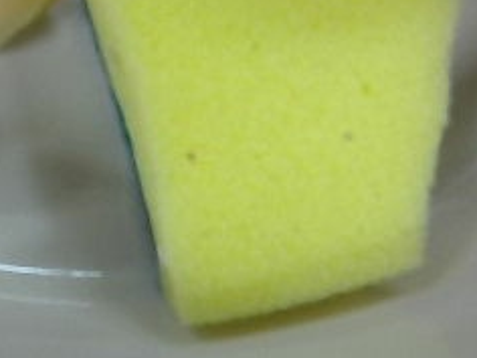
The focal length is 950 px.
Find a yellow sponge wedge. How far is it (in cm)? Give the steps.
Position in the image: (275, 23)
Edge pixels: (128, 132), (447, 57)
Size in pixels = √((447 - 128)² + (132 - 57)²) = 328 px
True size ≈ 4.9 cm
Distance from the camera = focal length × true size / size in pixels = 950 × 4.9 / 328 = 14.2 cm
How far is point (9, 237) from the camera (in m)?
0.169
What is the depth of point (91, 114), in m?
0.168
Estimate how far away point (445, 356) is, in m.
0.140
